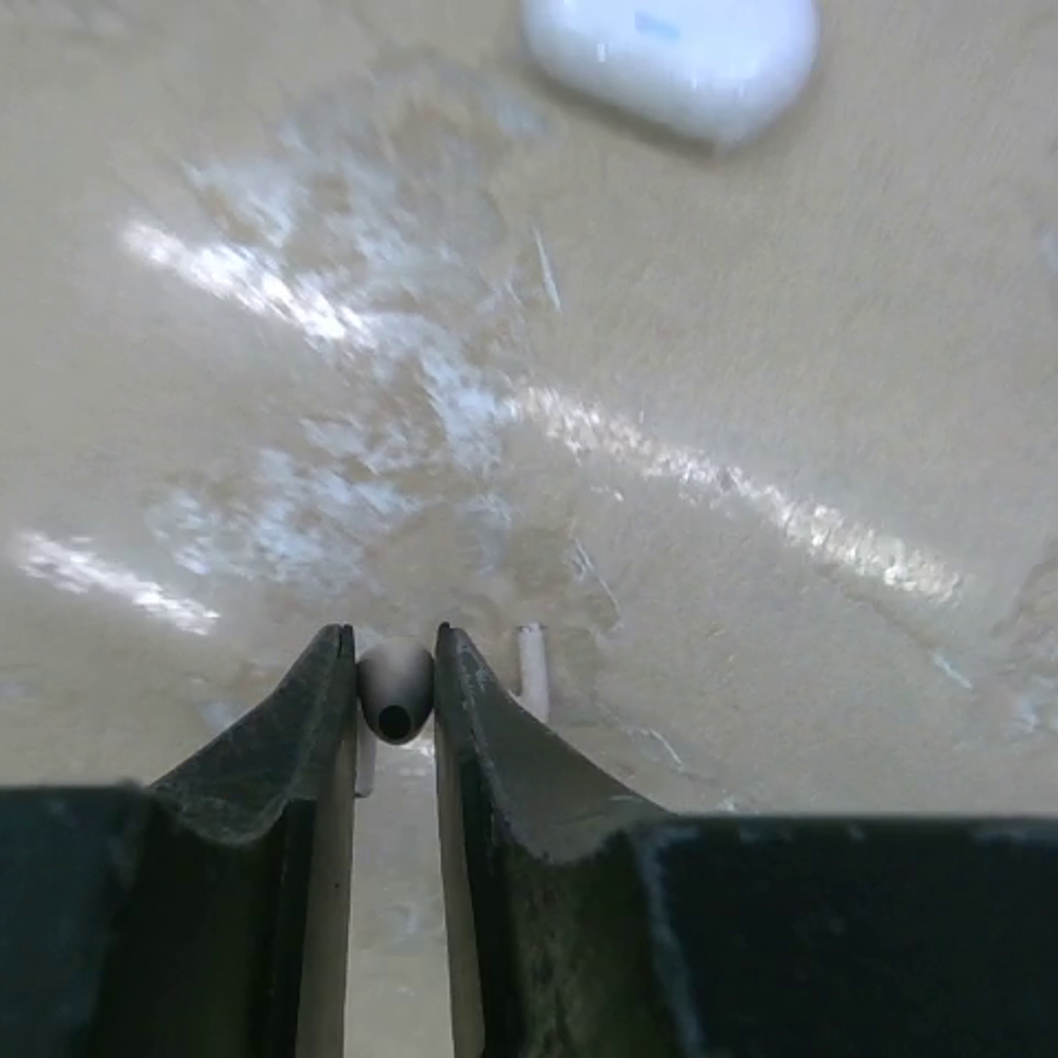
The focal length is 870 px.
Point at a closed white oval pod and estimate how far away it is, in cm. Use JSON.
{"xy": [671, 56], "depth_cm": 18.5}
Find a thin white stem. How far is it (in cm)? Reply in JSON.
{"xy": [532, 668], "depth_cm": 21.1}
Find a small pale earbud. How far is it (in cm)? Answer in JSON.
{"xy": [395, 688], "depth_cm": 13.1}
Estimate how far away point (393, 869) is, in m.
0.22
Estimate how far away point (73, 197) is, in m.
0.23
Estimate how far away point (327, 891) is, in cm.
7.8
